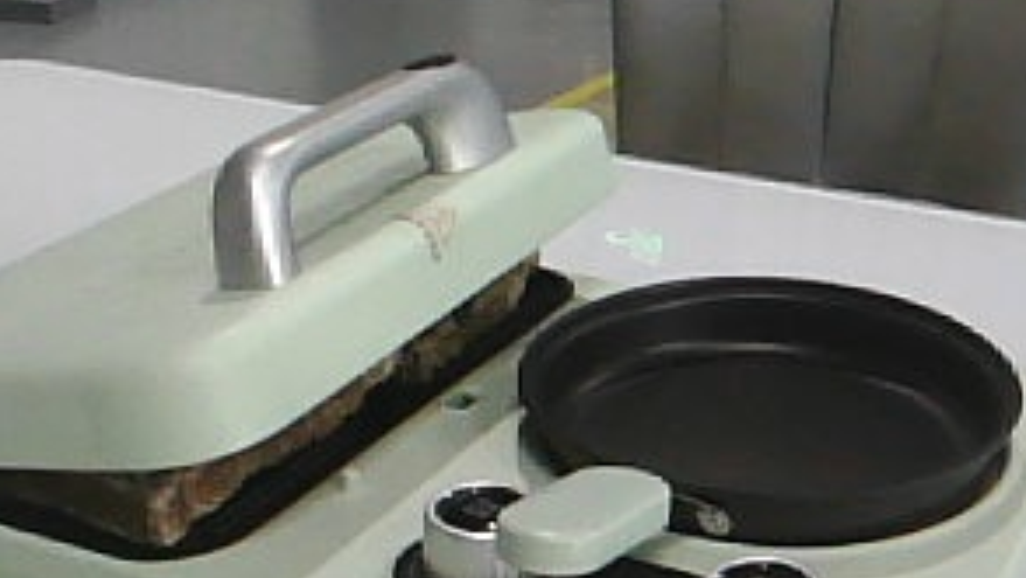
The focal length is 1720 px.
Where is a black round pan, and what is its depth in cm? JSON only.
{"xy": [807, 411], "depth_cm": 58.7}
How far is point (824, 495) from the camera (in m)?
0.49
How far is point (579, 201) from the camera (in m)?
0.62
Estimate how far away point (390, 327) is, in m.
0.52
